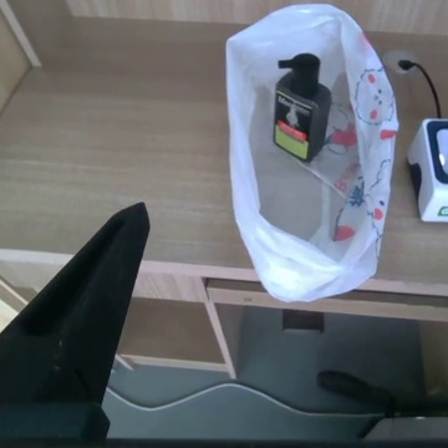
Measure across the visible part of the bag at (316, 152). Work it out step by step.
Actual span ≈ 17.3 cm
Endpoints: (229, 156), (393, 149)
Apparent span = √((393 − 229)² + (156 − 149)²) = 164 px
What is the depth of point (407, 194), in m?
0.50
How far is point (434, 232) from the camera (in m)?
0.47
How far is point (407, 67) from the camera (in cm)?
62.1
